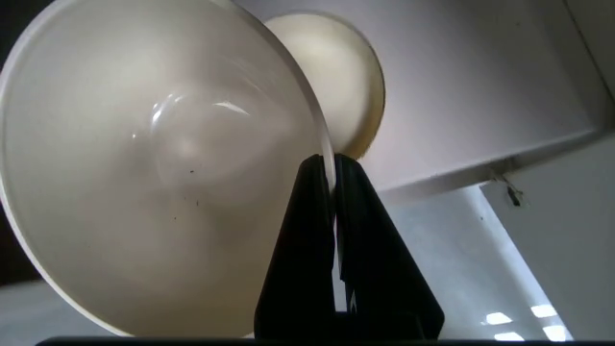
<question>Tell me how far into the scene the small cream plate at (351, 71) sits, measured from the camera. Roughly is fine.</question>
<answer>11 inches.</answer>
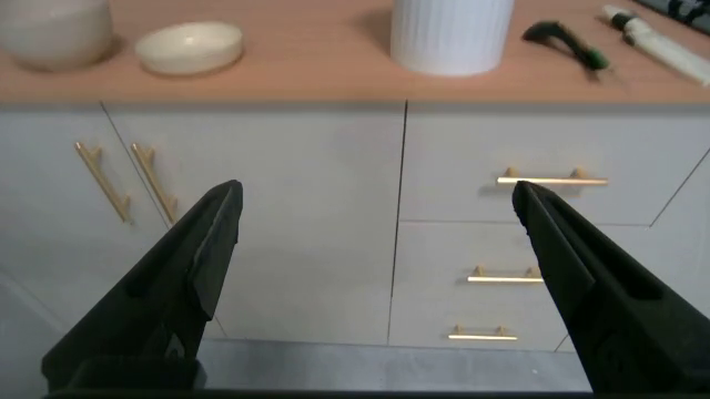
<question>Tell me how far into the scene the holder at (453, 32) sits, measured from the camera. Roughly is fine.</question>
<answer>15 inches.</answer>
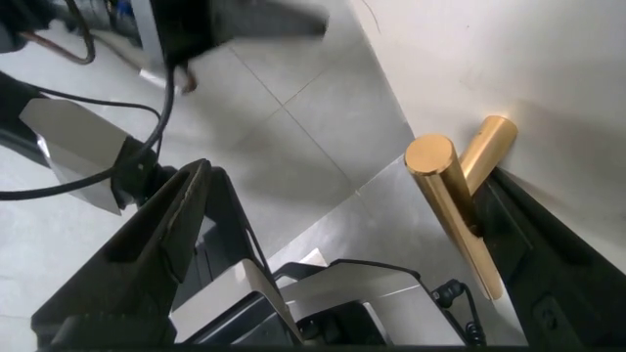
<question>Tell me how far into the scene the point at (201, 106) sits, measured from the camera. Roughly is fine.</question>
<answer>23 inches.</answer>
